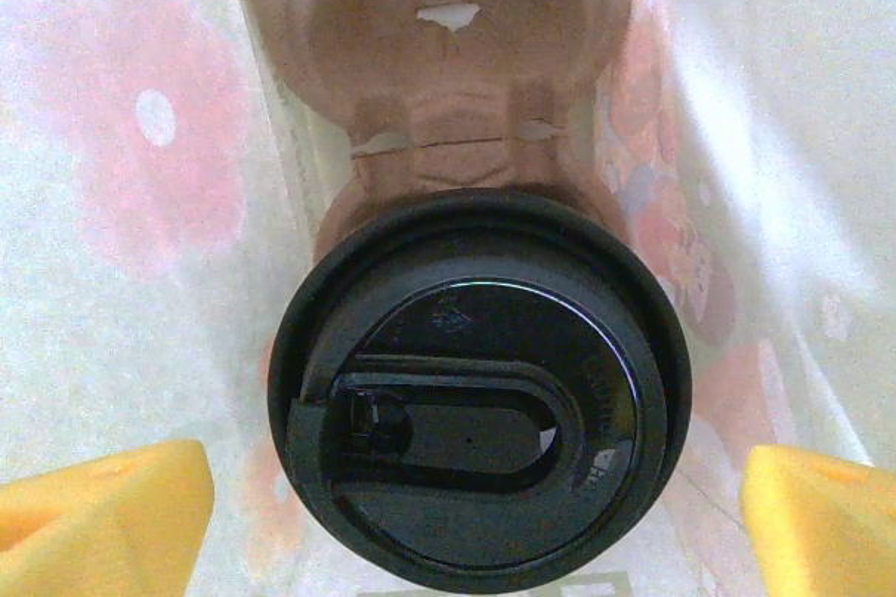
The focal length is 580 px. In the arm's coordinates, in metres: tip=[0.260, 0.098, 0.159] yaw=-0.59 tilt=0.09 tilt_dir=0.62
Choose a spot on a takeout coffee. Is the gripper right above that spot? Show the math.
Takeout coffee: at (476, 390)
Spot straight below the gripper: (473, 397)
Error right in the picture ≈ 0.000 m
Error up in the picture ≈ 0.001 m
Picture right, in the arm's axes = (cos(yaw), sin(yaw)) = (cos(-0.59), sin(-0.59)) = (0.831, -0.556)
Picture up, in the arm's axes = (-sin(yaw), cos(yaw)) = (0.556, 0.831)
Move = error right · picture right + error up · picture up = 0.000 · (0.831, -0.556) + 0.001 · (0.556, 0.831) = (0.001, 0.001) m
Target = tip + move = (0.260, 0.098) + (0.001, 0.001) = (0.261, 0.099) m
Length of the move = √(0.001² + 0.001²) = 0.001 m
Lined up (within 0.02 m)? 0.001 < 0.02, so yes
